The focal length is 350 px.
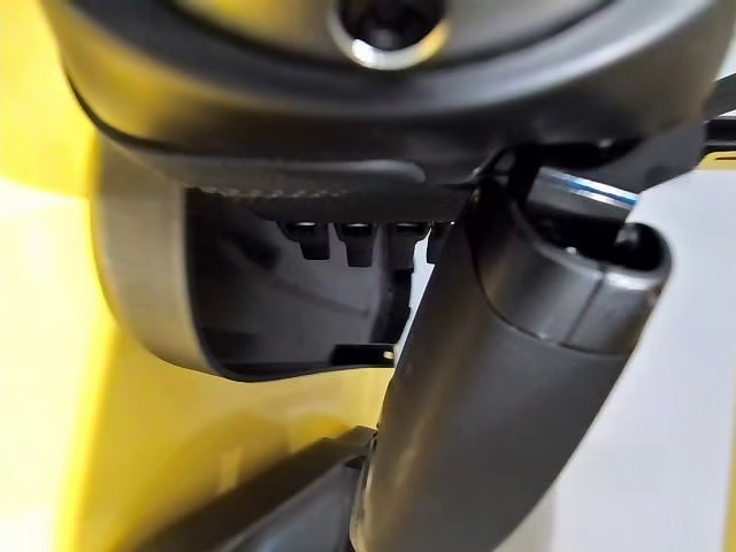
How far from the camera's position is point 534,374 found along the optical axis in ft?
0.190

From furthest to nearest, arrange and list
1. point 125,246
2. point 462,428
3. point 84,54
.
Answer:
point 125,246 > point 462,428 > point 84,54

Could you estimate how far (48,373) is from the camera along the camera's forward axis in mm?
88

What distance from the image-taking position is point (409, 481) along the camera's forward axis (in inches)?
3.04

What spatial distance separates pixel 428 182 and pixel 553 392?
4.2cm

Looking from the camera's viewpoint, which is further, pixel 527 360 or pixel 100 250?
pixel 100 250

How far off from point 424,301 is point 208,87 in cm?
5.1

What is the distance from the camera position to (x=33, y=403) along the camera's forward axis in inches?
3.39

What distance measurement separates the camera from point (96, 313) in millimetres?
97

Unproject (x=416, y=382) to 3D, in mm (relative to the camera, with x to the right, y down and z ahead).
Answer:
(7, 19, 72)

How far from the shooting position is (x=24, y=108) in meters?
0.077

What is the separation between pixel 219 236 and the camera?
12.5 centimetres

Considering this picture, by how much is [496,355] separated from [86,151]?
11.2cm

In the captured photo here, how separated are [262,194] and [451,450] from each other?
64 mm

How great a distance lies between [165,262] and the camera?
0.094 metres

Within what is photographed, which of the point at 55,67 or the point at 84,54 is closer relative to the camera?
the point at 84,54

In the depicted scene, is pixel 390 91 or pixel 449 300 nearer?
pixel 390 91

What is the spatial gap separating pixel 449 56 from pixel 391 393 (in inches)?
2.67

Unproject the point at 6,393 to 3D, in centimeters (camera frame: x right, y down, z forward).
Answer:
(-8.9, 2.4, 8.0)

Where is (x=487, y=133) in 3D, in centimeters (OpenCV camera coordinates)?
(1.4, -2.2, 4.8)

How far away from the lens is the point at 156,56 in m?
0.043

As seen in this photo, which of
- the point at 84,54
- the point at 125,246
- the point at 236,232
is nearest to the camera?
the point at 84,54
